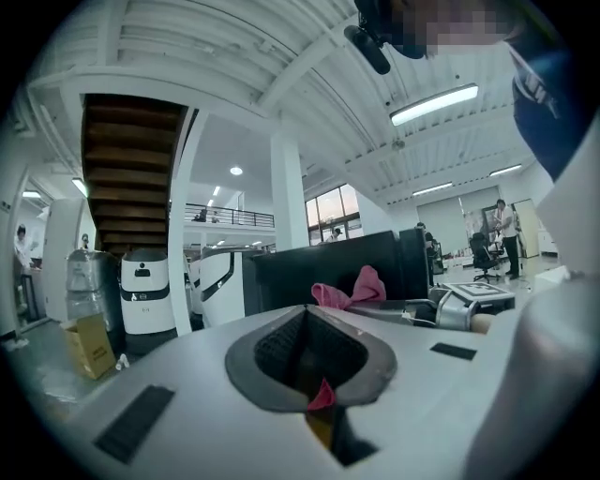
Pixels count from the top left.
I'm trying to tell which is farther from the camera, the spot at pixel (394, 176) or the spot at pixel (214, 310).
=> The spot at pixel (394, 176).
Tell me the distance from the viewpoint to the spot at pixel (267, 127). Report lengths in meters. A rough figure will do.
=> 1.4 m.
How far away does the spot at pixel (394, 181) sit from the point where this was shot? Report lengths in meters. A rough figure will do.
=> 3.3 m.
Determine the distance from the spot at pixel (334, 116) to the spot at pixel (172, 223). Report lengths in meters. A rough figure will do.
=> 2.1 m.
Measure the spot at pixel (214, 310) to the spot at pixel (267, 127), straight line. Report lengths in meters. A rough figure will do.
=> 2.0 m.
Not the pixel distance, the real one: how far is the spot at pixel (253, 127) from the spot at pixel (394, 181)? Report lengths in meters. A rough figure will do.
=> 3.7 m.
